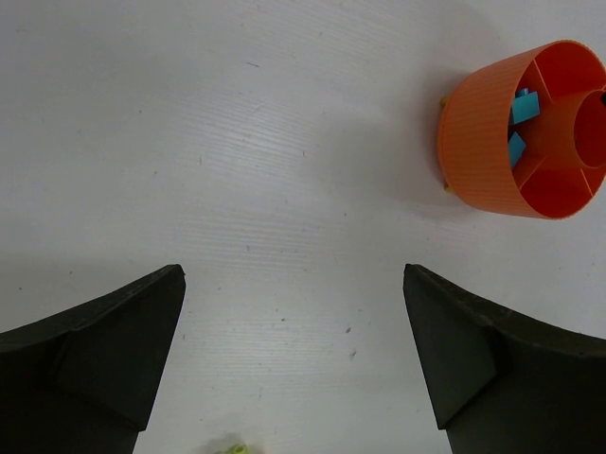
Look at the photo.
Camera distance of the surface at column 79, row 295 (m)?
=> 0.264 metres.
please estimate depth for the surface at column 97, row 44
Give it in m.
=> 0.251 metres.
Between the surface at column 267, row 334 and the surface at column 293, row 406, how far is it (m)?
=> 0.079 metres.
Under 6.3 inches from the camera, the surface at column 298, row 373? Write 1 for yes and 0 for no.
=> 0
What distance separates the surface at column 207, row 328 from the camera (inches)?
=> 12.0 inches.
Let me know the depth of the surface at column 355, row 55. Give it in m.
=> 0.330 metres.
